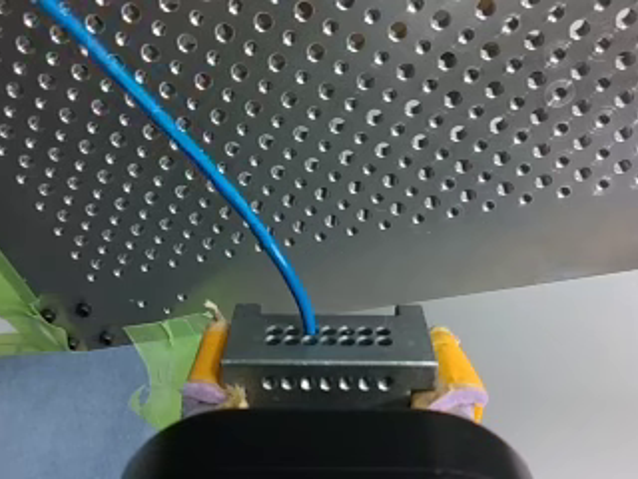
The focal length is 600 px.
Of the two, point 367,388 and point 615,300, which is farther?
point 615,300

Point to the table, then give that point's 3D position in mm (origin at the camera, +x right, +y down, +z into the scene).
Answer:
[495,120], at (92, -62, 315)

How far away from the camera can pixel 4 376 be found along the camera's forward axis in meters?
0.584

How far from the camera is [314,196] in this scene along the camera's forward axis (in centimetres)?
34.9

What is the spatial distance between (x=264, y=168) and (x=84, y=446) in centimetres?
41.3

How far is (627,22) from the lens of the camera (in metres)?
0.275

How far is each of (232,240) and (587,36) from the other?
0.222 m

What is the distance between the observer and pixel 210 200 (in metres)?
0.357

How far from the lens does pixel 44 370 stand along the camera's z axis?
58.4 cm

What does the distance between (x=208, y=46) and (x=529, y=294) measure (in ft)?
0.855

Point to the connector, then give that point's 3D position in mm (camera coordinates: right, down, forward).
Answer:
(325, 346), at (1, 21, 117)

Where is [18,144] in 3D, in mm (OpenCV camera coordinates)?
(-169, -53, 342)

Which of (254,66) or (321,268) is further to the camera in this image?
(321,268)

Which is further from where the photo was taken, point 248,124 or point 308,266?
point 308,266

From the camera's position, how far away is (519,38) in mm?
284

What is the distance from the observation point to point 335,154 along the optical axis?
12.99 inches

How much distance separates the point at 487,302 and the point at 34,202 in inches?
11.83

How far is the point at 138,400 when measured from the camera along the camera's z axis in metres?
0.445

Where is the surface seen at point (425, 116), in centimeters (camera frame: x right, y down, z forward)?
(5.5, -6.3, 31.2)
